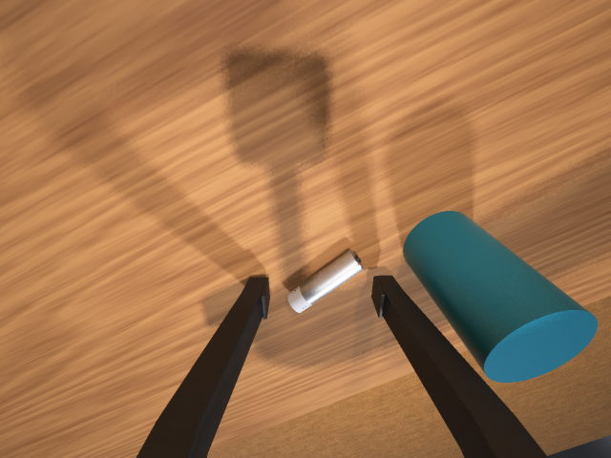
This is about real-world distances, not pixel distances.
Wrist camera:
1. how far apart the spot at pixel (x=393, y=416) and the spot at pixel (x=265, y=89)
2544 mm
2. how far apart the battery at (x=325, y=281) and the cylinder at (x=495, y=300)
85 mm
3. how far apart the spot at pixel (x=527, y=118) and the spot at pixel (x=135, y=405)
333 mm
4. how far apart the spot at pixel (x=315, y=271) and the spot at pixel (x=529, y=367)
112 mm
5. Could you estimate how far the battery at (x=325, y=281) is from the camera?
168 mm
